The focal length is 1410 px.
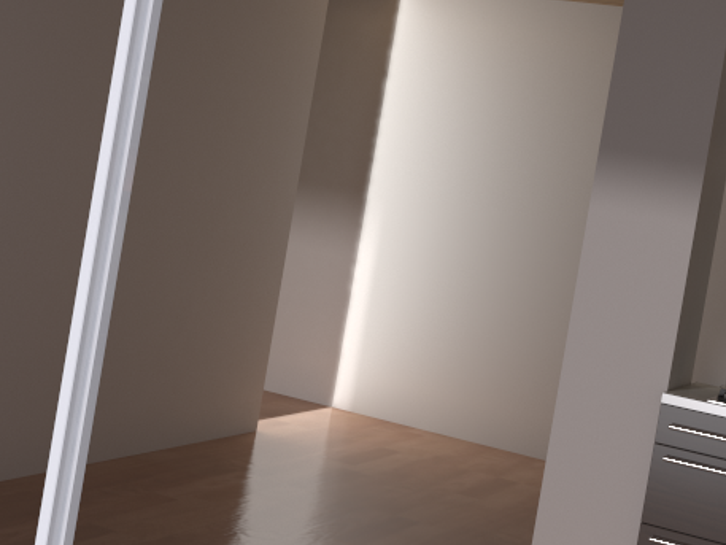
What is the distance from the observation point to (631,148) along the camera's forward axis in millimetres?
5144

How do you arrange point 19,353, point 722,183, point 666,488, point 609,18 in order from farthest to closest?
point 609,18 → point 19,353 → point 722,183 → point 666,488

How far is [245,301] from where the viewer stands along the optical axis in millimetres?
7414

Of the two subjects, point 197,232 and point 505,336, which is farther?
point 505,336

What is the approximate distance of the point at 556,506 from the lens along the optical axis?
17.3 ft

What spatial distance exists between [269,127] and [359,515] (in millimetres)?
2134

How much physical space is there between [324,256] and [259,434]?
64.2 inches

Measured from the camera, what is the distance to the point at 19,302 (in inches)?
227

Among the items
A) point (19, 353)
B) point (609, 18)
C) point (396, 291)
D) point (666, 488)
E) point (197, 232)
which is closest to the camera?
point (666, 488)

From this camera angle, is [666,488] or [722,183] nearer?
[666,488]

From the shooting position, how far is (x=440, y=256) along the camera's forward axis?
28.3 feet

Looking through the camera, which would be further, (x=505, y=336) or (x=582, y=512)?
(x=505, y=336)

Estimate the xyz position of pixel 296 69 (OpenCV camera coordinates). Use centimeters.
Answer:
(-35, -108, 744)

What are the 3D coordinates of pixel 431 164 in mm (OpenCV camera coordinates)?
(422, -668, 8659)

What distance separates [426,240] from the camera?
8.68 m

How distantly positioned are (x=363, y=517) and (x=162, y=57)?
223 centimetres

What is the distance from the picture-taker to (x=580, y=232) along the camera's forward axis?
27.1 feet

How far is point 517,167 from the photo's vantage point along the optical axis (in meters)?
8.43

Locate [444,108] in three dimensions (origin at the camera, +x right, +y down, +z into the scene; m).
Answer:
(0.50, -1.01, 8.63)

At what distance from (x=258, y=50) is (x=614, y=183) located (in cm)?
251

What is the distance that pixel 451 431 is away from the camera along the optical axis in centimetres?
860

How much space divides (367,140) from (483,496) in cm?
268

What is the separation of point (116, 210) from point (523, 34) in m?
6.66
